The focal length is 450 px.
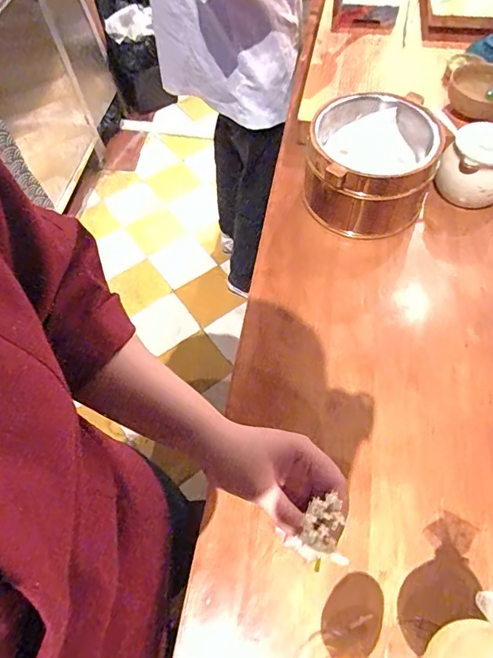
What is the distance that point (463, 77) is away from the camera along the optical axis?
0.763 metres

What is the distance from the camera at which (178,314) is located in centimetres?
165.1

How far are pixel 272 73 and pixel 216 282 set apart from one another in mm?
877

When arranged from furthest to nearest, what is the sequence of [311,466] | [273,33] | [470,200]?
[273,33], [470,200], [311,466]

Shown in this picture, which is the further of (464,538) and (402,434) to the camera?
(402,434)

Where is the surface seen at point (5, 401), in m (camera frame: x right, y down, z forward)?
(-0.118, 0.035, 0.223)

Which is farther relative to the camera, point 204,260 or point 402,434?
point 204,260

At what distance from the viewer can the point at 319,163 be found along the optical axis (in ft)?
2.081

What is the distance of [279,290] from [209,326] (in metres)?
0.977

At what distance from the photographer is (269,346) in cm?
63.2

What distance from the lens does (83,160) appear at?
2041 millimetres

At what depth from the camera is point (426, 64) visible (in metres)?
0.898

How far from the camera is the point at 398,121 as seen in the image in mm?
691

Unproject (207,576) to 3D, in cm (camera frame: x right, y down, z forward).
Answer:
(-4.2, 26.4, 49.5)

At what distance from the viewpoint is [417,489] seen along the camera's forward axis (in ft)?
1.719

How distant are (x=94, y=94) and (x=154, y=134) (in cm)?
34.0

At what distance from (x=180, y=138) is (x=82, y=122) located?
44.9cm

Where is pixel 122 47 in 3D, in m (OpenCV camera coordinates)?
(-0.571, -1.298, 2.030)

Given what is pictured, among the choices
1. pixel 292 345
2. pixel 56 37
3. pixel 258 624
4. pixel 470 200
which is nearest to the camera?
pixel 258 624

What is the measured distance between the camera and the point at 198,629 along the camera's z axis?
47.8cm

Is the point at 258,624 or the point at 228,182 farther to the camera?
the point at 228,182

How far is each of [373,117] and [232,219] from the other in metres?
0.800

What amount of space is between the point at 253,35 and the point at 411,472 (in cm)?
84.9
